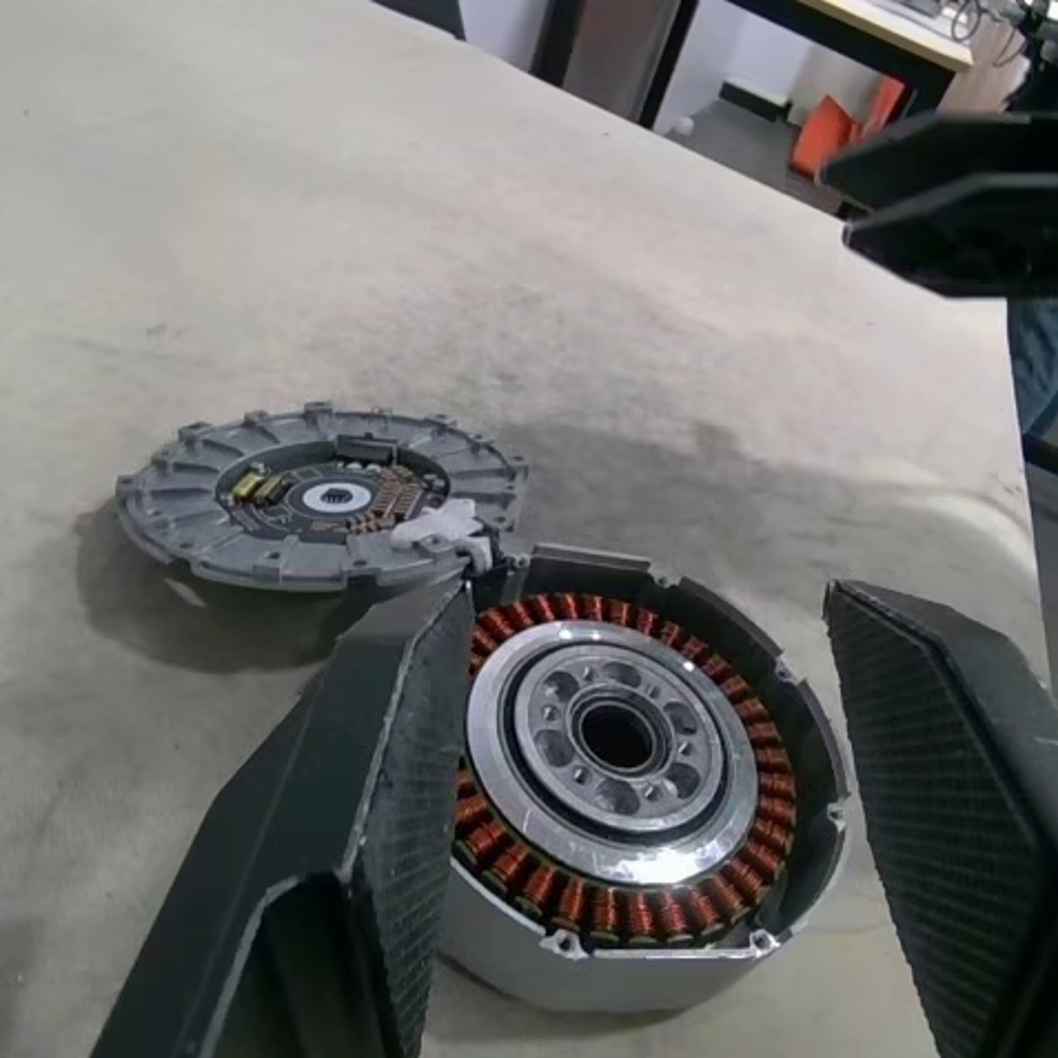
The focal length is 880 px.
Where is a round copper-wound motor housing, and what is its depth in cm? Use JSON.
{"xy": [648, 815], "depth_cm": 13.8}
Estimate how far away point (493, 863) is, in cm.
13.0
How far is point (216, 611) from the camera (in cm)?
17.5
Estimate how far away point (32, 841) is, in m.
0.130
